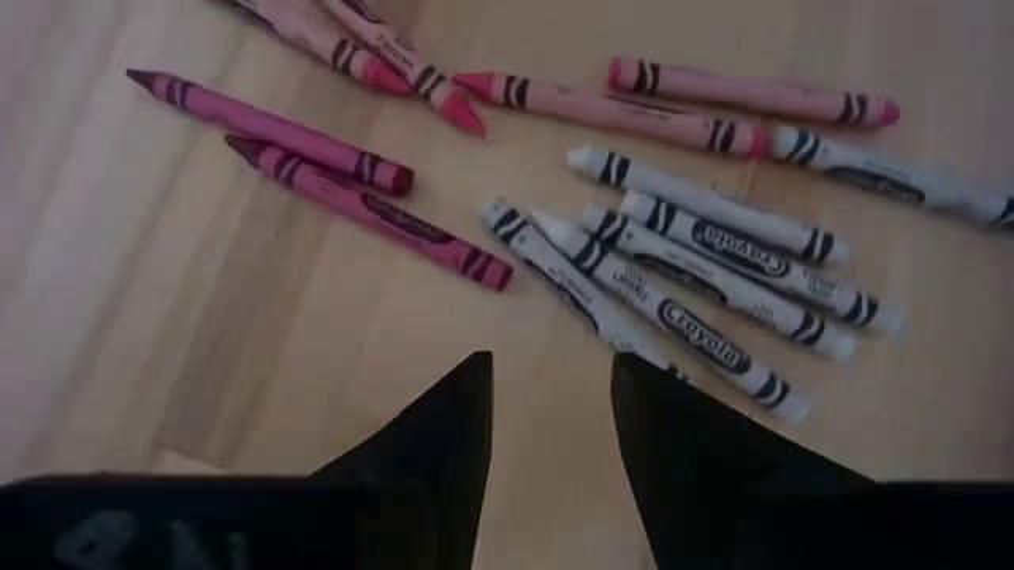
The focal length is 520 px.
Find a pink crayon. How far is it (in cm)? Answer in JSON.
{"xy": [766, 95], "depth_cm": 15.0}
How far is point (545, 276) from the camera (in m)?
0.144
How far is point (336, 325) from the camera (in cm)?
14.4
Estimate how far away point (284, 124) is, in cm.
14.6
